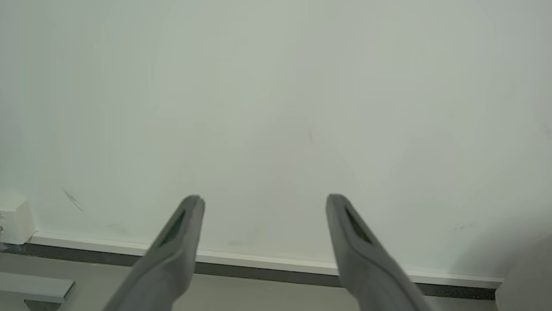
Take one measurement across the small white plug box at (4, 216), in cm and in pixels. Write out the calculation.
Actual size ≈ 10.1 cm
Edge pixels: (4, 195), (4, 243)
Size in the image = 243 − 195 = 48 px
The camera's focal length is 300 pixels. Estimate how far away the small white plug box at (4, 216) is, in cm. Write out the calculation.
Distance = focal length × actual size / size in the image = 300 × 10.1 / 48 = 63.1 cm
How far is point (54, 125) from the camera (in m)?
0.55
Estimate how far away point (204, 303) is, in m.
0.65
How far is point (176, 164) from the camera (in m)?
0.58
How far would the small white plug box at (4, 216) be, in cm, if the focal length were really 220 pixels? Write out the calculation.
Distance = focal length × actual size / size in the image = 220 × 10.1 / 48 = 46.3 cm
